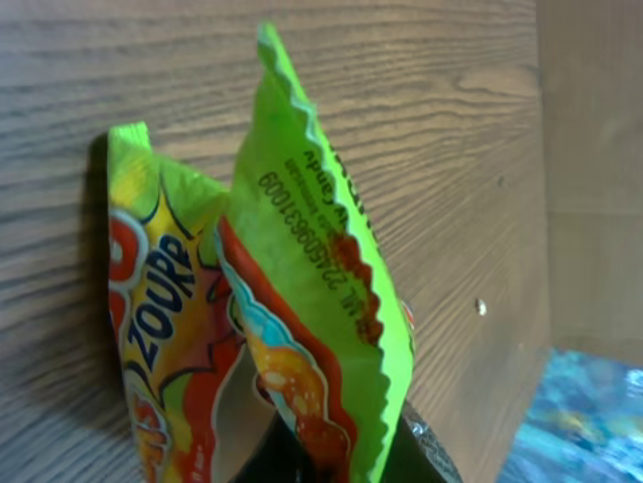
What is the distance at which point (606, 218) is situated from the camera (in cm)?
54.8

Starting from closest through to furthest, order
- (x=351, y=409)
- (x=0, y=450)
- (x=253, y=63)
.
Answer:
(x=351, y=409) < (x=0, y=450) < (x=253, y=63)

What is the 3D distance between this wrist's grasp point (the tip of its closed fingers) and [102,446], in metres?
0.106

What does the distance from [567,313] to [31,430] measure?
0.661m

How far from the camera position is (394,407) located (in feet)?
0.198

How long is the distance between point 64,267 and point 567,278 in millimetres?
632

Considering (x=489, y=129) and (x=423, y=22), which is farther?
(x=489, y=129)

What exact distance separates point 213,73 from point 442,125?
0.232 meters

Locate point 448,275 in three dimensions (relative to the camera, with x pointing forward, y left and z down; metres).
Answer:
(0.377, -0.112, 0.030)

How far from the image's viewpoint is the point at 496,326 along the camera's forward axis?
474mm

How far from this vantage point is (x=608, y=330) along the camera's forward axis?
0.596m

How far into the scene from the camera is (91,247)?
0.492 ft

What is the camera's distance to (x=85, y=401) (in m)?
0.149

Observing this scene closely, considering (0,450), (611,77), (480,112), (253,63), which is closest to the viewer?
(0,450)

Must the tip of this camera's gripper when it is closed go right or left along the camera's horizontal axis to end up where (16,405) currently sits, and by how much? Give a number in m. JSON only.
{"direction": "left", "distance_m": 0.096}

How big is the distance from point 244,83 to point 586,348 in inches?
25.31

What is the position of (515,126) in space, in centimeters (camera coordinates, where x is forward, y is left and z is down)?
(50.9, -23.3, -13.7)

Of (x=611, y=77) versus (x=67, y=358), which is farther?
(x=611, y=77)

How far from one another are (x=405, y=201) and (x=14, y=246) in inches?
9.48

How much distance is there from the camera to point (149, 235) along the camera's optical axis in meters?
0.125

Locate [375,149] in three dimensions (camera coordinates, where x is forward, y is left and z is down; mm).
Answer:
(285, -36, -60)

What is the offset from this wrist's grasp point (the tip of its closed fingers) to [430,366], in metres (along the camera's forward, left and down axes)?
(0.257, -0.086, 0.068)

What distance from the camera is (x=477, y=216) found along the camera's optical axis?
42.9 cm

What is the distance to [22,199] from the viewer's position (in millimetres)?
134

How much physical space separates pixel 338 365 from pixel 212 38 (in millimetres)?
168

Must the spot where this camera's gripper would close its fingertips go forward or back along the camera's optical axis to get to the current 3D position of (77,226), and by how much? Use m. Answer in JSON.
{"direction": "forward", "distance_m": 0.051}

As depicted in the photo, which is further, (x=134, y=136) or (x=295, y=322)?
(x=134, y=136)
